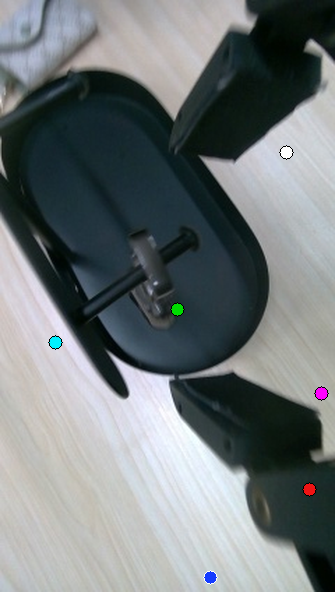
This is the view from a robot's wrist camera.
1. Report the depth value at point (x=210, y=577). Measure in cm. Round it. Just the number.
23
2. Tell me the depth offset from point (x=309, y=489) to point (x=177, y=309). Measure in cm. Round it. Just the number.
21
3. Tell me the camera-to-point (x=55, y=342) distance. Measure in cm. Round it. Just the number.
26
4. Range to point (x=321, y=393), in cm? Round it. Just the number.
25
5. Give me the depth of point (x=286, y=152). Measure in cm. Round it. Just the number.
29
